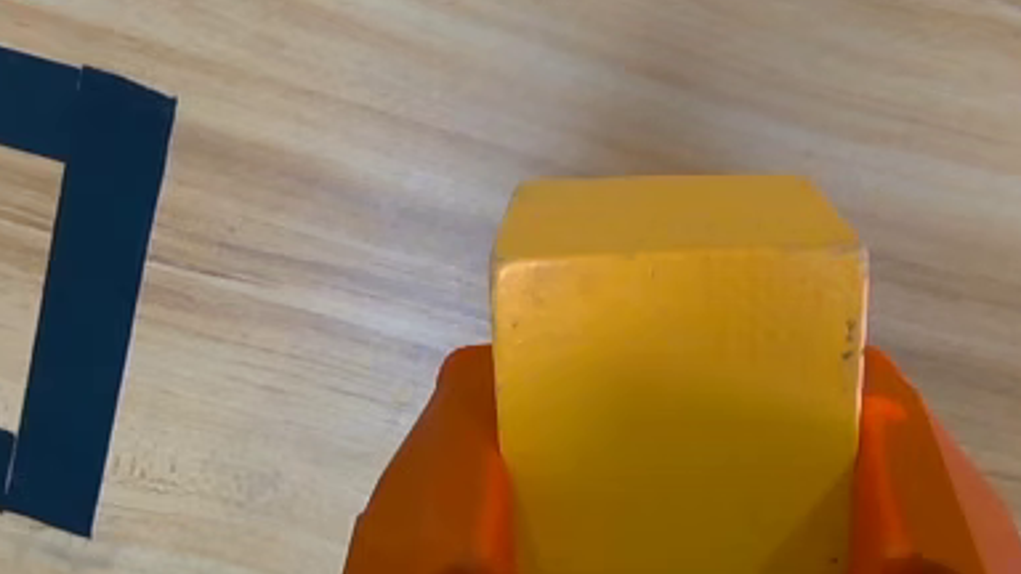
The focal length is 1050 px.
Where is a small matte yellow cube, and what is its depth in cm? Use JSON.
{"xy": [681, 317], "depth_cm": 10.7}
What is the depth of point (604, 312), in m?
0.107
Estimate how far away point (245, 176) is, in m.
0.217
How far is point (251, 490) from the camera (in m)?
0.234
